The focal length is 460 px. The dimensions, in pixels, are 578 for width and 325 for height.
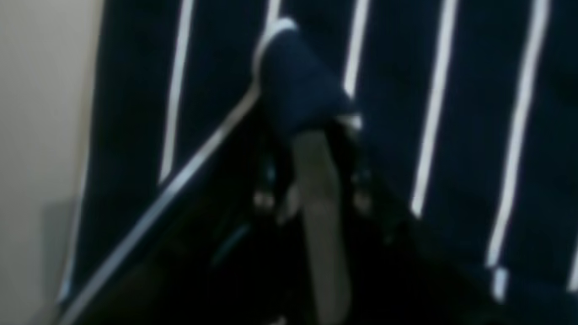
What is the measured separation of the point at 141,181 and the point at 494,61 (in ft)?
0.383

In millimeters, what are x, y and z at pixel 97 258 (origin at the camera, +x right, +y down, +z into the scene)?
(-62, 32, 150)

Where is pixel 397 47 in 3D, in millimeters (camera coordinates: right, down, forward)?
(33, -35, 141)

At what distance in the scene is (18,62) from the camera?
6.00 inches

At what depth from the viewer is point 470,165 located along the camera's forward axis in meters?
0.140

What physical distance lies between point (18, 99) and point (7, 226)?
42 mm

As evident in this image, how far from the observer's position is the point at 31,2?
0.151 m

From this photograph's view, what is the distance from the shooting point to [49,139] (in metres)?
0.152

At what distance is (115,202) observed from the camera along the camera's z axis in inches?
5.89

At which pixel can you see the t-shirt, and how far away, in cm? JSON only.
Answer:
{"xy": [558, 43], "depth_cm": 13.8}

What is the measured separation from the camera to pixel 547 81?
139 millimetres

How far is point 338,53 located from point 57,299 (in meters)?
0.122

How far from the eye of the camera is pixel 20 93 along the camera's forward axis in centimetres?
15.3

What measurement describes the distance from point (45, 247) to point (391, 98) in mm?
122

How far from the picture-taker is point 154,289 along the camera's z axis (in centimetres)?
6.6
